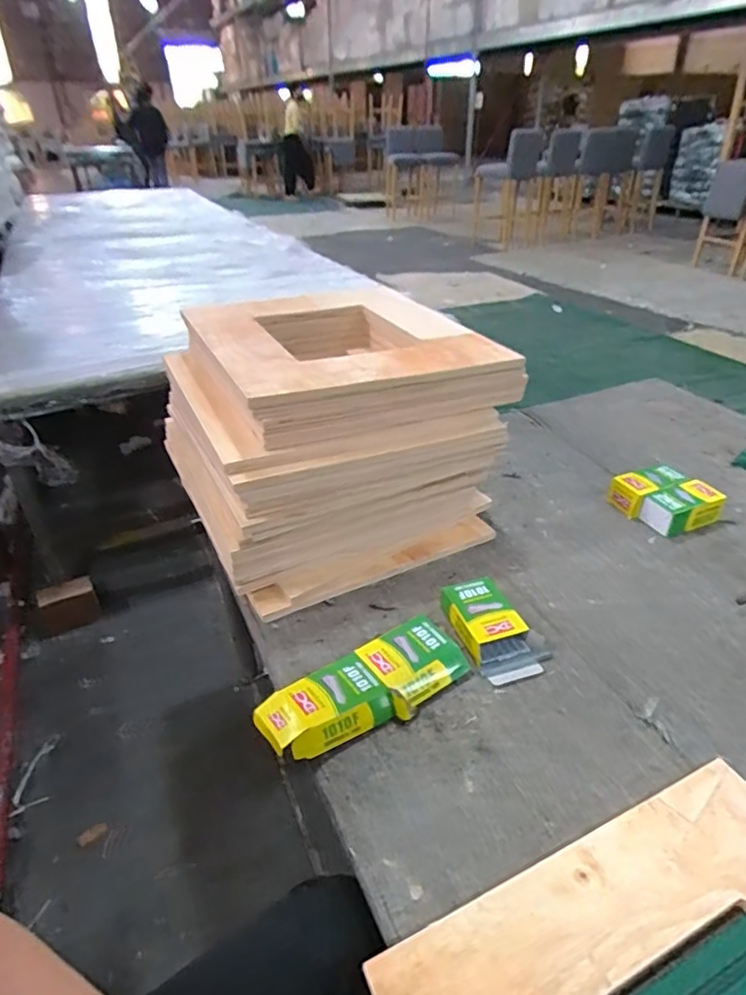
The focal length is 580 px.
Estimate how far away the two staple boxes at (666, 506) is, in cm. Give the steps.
Opposite edges: (615, 475), (713, 525)
Real size ~ 19.2 cm
Size in pixels = sqrt((713 - 615)**2 + (525 - 475)**2) = 110 px
Depth = focal length * real size / size in pixels = 580 * 19.2 / 110 = 101.2 cm
